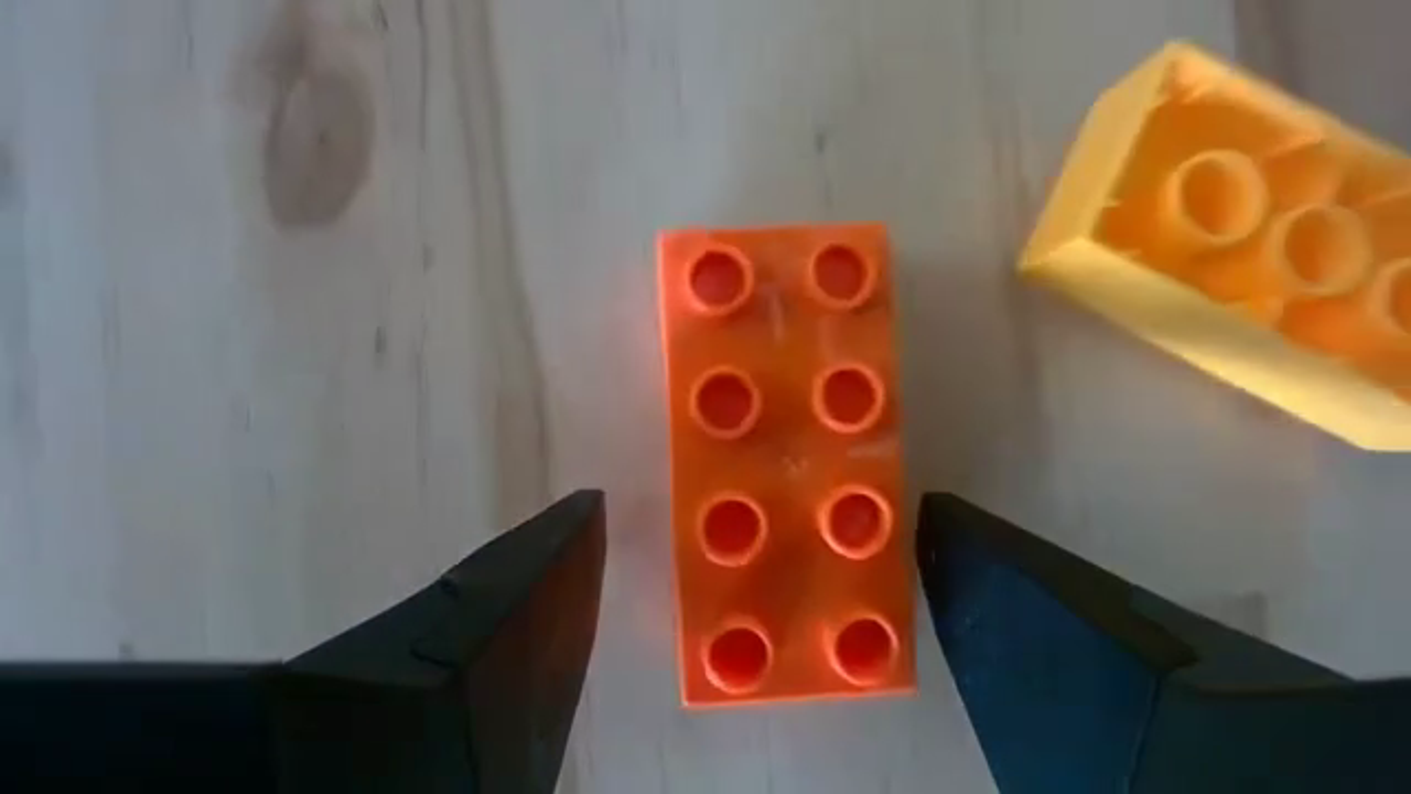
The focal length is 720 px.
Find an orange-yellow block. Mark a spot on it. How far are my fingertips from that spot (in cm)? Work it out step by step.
Where the fingertips would meet: at (776, 529), depth ≈ 11.0 cm
Orange-yellow block: at (777, 294), depth ≈ 9.3 cm
Forward = object depth - fingertip depth = 9.3 - 11.0 = -1.7 cm
Right of the fingertips ≈ -0.1 cm
Down from the fingertips ≈ -3.3 cm
Total distance = sqrt(forward^2 + right^2 + down^2) = sqrt((-1.7)^2 + (-0.1)^2 + (-3.3)^2) = 3.7 cm
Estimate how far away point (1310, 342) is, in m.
0.097
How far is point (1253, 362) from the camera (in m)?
0.105
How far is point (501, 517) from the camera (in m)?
0.113
